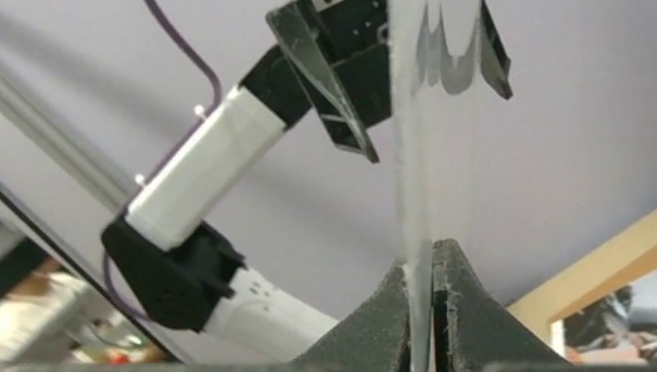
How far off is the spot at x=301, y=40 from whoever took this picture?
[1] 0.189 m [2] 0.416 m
[2] 0.416 m
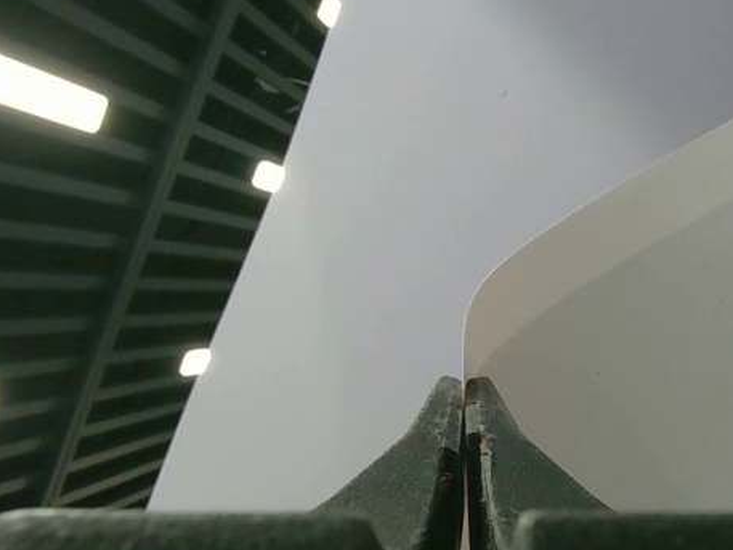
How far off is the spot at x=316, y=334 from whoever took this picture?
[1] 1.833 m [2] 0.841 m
[2] 0.841 m
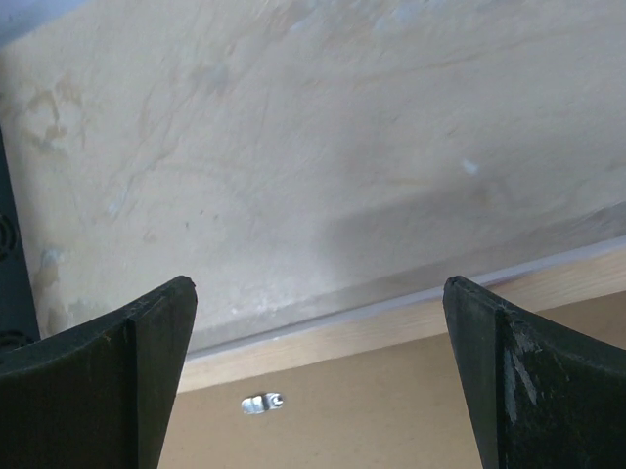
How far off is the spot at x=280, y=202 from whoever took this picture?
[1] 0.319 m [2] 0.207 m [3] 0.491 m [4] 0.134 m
[2] 0.207 m
